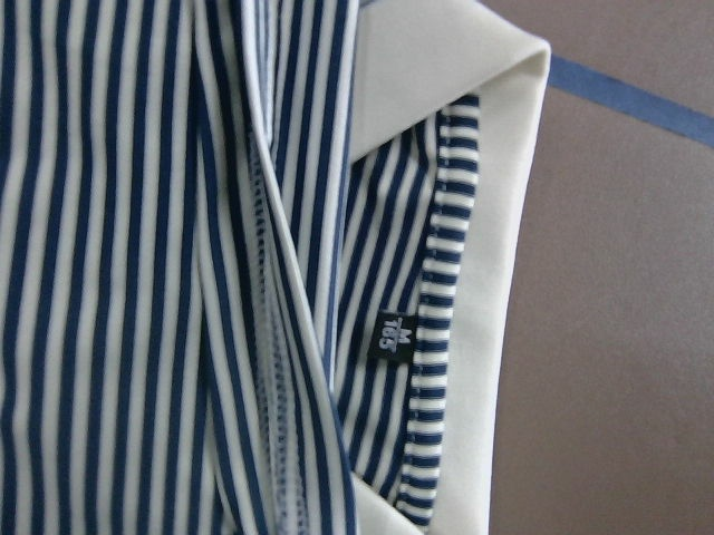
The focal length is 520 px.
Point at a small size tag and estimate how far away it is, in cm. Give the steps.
Pixel: (395, 329)
Edges: (389, 359), (398, 313)
Span in the image = sqrt((398 - 389)^2 + (359 - 313)^2) = 47 px
Actual span ≈ 1.4 cm
Depth = focal length * actual span / span in the image = 520 * 1.4 / 47 = 15.5 cm
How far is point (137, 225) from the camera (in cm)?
12.9
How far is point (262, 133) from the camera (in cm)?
12.9
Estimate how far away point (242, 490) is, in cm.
13.7
